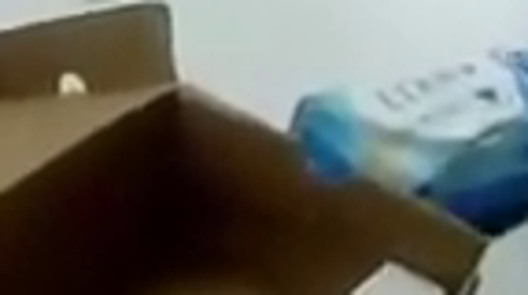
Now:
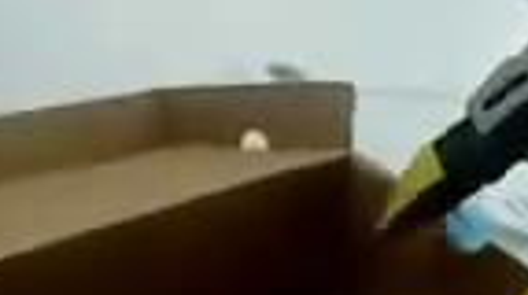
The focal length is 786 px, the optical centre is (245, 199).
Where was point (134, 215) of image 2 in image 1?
out of view
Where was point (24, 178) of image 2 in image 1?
out of view
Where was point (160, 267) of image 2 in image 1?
out of view
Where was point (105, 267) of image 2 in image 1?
out of view
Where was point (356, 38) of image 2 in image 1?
out of view
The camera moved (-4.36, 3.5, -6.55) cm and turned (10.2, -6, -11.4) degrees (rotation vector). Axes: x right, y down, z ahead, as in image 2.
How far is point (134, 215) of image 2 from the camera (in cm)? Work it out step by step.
Same point in image 1: out of view, so can't triangulate
Depth ≈ 32.0 cm
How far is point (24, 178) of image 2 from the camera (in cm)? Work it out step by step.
Same point in image 1: out of view, so can't triangulate
Depth ≈ 44.3 cm
